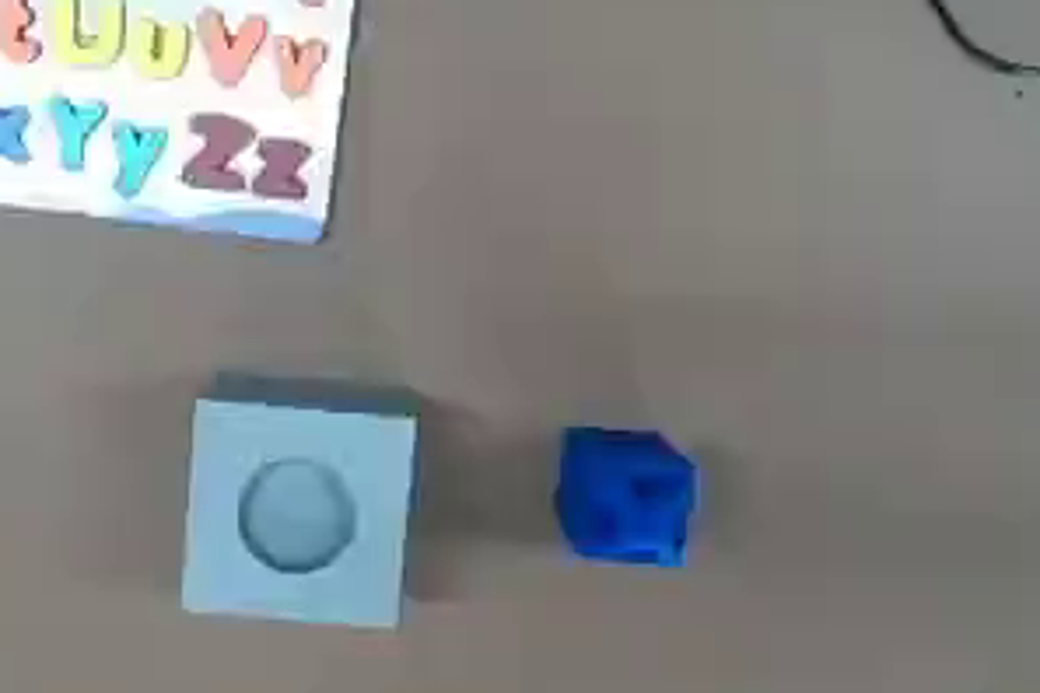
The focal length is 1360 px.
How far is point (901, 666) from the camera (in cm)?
65.3
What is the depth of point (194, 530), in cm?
56.2
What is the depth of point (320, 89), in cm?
60.0
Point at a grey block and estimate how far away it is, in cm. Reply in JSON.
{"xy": [299, 505], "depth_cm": 56.9}
